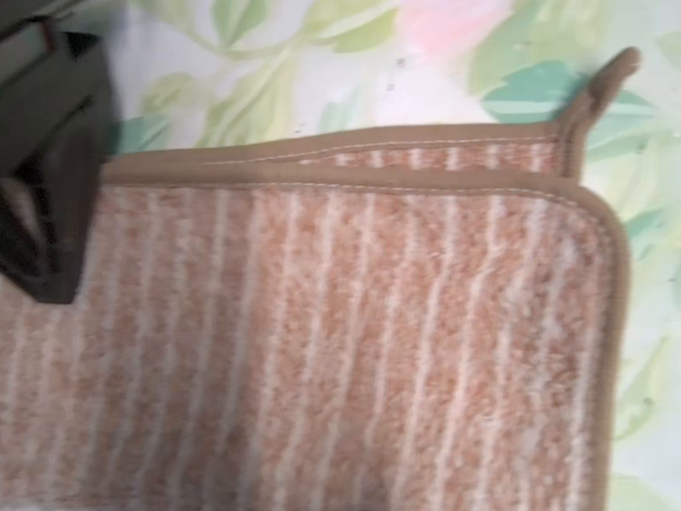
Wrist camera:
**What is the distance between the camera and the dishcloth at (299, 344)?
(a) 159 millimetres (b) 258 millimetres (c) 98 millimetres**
a

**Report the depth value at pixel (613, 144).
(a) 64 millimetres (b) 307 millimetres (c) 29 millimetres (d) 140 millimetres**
d

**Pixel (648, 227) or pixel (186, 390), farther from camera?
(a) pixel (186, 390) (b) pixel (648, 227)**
a

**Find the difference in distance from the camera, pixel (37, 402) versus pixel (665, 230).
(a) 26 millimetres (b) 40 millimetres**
b

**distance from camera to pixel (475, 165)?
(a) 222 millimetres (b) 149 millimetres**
b

